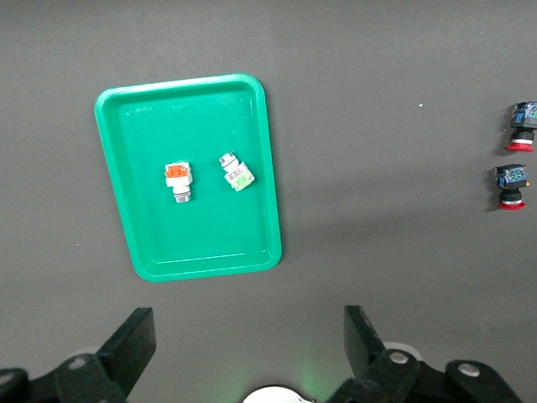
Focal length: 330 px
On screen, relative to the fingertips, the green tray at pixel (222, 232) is higher.
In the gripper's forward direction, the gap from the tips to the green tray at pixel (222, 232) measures 422 millimetres.
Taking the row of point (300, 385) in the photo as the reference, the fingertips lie above it.
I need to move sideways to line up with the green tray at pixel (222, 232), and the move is 77 millimetres to the left.
